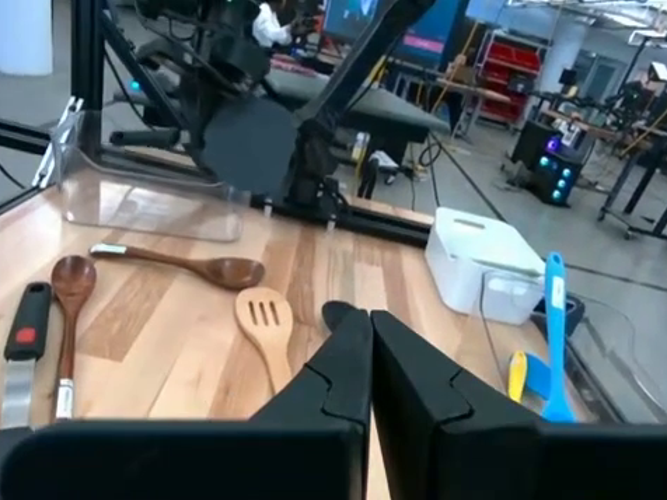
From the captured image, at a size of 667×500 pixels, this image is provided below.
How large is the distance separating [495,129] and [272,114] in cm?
526.2

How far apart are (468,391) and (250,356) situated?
15.92 inches

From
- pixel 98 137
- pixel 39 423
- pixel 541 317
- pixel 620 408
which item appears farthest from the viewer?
pixel 98 137

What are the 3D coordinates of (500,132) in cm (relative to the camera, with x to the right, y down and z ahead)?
(193.3, -136.1, 529.2)

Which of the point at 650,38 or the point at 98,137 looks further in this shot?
the point at 650,38

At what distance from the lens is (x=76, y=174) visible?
1.863ft

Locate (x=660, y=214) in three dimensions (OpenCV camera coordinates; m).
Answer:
(3.310, -0.355, 4.634)

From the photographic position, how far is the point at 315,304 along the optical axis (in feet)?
1.829

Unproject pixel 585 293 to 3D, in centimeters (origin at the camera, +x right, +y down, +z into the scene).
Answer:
(168.4, 29.1, 306.8)

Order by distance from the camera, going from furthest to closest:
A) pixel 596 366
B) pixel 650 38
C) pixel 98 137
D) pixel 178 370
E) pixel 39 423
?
1. pixel 650 38
2. pixel 98 137
3. pixel 596 366
4. pixel 178 370
5. pixel 39 423

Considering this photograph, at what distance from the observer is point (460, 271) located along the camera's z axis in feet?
2.006

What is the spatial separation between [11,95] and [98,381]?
3.640m

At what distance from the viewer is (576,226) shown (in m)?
4.290

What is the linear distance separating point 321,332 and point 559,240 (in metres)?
3.781

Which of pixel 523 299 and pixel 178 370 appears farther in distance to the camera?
pixel 523 299

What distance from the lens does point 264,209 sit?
765mm

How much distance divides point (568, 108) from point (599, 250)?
75.10 inches

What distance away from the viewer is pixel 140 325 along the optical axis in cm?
44.5

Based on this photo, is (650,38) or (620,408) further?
(650,38)

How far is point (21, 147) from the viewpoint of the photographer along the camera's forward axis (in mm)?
728

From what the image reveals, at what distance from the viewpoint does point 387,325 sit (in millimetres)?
91

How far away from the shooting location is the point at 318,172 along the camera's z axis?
29.21 inches

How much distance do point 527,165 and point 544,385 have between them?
493.7cm
